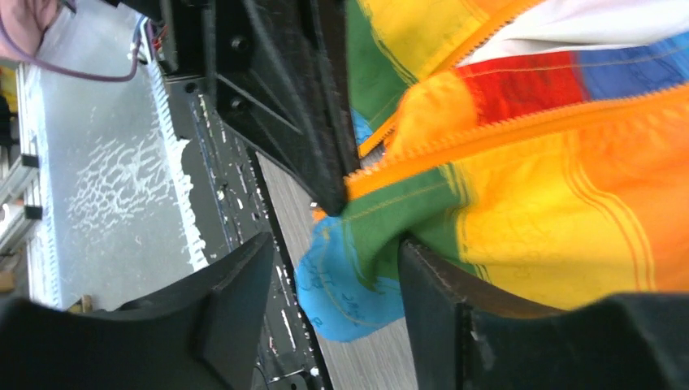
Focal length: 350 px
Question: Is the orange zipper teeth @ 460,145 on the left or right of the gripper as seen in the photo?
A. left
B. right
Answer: B.

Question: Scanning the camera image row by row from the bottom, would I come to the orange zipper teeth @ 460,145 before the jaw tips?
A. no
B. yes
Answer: A.

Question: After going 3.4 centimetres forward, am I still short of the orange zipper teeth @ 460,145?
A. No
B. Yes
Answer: A.

